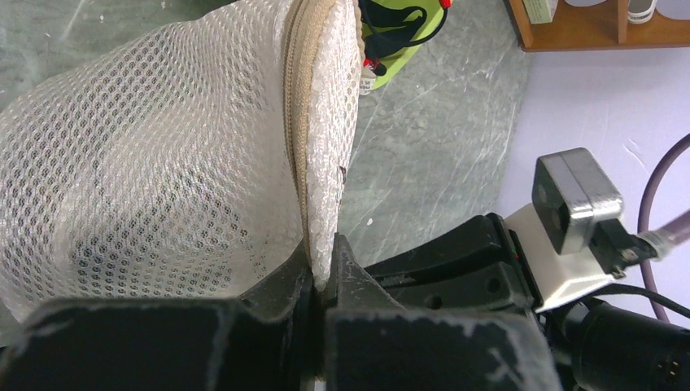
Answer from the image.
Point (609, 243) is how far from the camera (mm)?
About 157 mm.

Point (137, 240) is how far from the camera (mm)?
About 146 mm.

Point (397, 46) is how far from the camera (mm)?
About 287 mm.

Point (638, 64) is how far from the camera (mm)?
About 639 mm.

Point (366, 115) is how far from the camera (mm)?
About 389 mm.

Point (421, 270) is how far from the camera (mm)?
About 208 mm.

